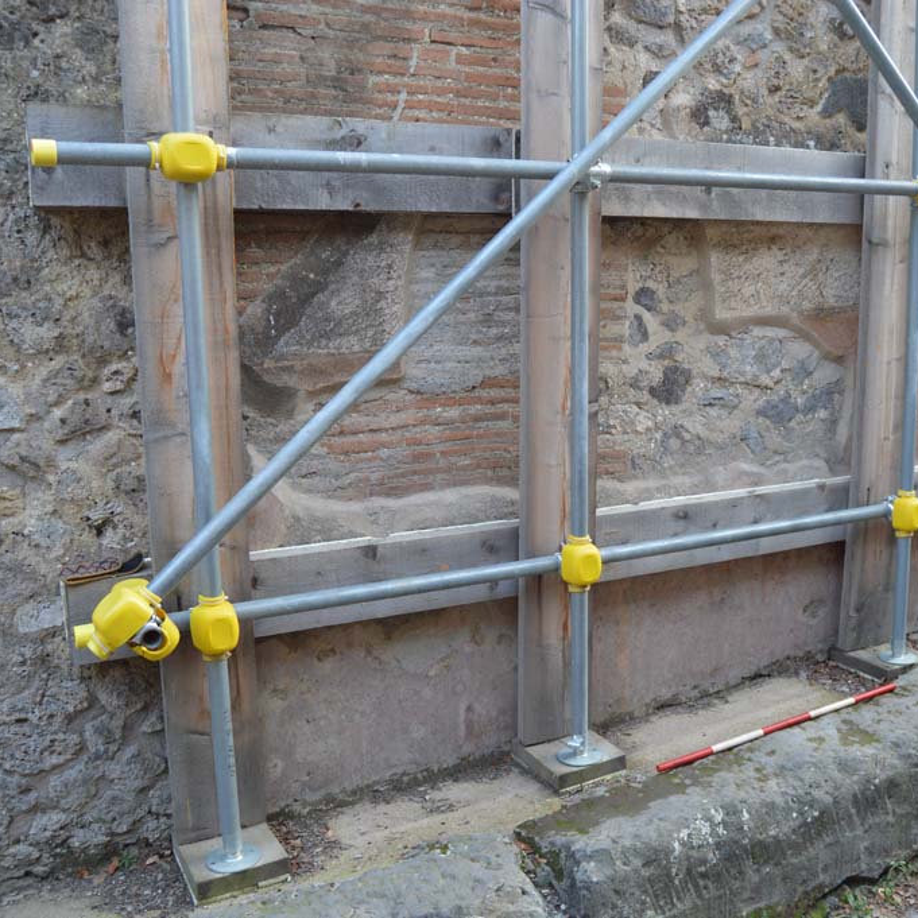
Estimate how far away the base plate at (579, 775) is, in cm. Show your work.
Edge pixels: (526, 772), (623, 751)
Physical size ≈ 29.5 cm
Size in pixels = √((623 − 526)² + (772 − 751)²) = 99 px
Focal length ≈ 1030 px
Depth = focal length × physical size ÷ size in pixels = 1030 × 29.5 ÷ 99 = 306.9 cm
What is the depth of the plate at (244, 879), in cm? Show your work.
Edge pixels: (182, 878), (284, 847)
Physical size ≈ 26.9 cm
Size in pixels = √((284 − 182)² + (878 − 847)²) = 107 px
Depth = focal length × physical size ÷ size in pixels = 1030 × 26.9 ÷ 107 = 258.9 cm
